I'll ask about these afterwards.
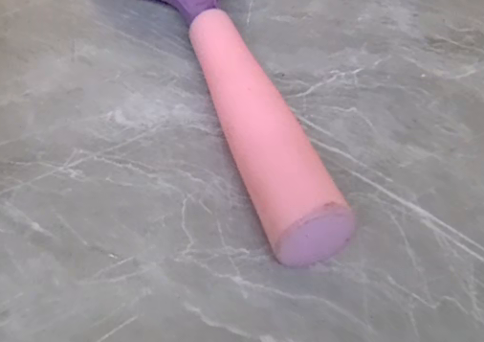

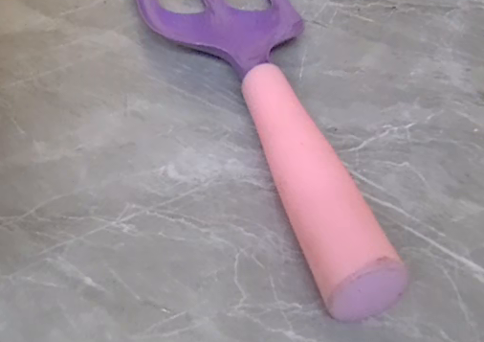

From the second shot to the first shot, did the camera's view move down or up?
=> down
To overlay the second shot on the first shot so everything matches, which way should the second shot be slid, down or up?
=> up
